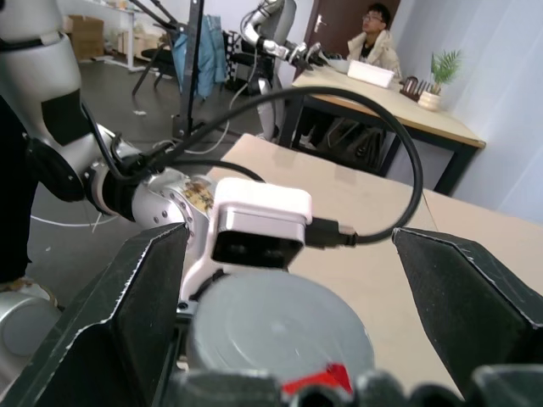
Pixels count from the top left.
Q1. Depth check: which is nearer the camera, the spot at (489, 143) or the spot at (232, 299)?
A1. the spot at (232, 299)

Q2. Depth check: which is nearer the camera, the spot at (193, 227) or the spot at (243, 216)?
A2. the spot at (243, 216)

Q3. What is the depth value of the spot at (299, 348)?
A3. 91 mm

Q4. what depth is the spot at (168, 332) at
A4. 84 mm

